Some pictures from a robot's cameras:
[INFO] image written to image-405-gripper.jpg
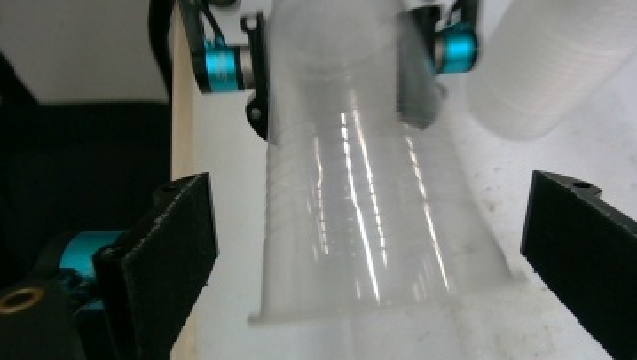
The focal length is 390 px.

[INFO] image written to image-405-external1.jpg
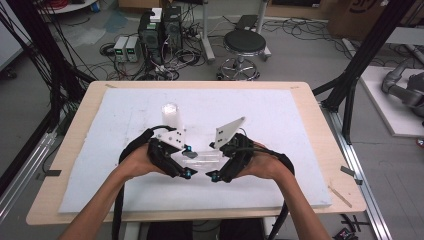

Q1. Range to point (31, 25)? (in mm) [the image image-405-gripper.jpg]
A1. About 1225 mm.

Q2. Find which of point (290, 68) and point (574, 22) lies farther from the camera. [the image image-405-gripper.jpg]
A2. Point (574, 22).

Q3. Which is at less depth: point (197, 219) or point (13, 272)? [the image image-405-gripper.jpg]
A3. Point (197, 219).

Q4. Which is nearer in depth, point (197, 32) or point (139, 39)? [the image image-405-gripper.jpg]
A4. Point (197, 32).

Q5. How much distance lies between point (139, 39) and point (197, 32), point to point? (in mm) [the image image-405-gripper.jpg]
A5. About 1252 mm.

